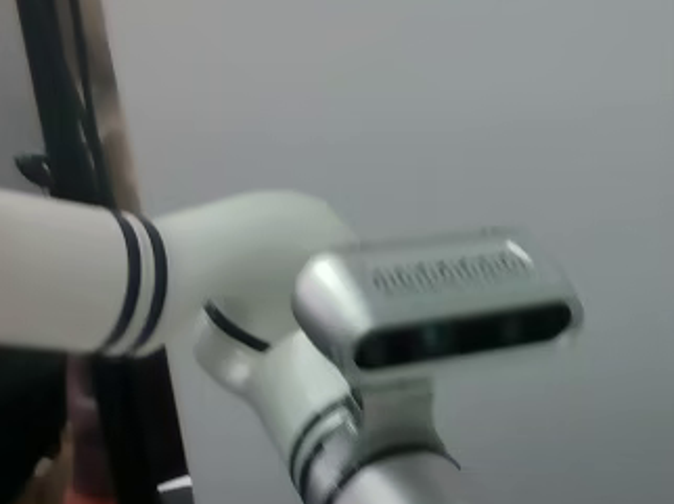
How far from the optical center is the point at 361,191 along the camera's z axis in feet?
2.972

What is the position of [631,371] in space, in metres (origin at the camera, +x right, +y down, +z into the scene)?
(0.224, 0.091, 0.948)

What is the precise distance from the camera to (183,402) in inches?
36.92

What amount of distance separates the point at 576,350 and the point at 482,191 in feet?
0.472

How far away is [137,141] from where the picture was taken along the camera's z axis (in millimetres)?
897

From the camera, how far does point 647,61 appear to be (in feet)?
2.885

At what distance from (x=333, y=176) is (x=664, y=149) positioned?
23.7cm

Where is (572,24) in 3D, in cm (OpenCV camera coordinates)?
(16.2, -15.7, 87.3)

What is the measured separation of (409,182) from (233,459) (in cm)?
24.4

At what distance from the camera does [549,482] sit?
969mm

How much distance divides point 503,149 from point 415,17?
110 mm

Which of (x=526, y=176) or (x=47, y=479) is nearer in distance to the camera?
(x=526, y=176)

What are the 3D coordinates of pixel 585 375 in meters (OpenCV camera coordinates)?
(0.188, 0.094, 0.950)

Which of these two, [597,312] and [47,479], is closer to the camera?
[597,312]

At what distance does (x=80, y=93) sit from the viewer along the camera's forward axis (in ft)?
3.896

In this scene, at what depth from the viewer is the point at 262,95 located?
887mm

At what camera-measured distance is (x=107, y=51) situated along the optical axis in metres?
0.888

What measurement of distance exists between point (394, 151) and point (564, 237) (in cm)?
14.0

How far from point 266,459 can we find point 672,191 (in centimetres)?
35.8

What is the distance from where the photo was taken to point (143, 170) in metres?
0.903
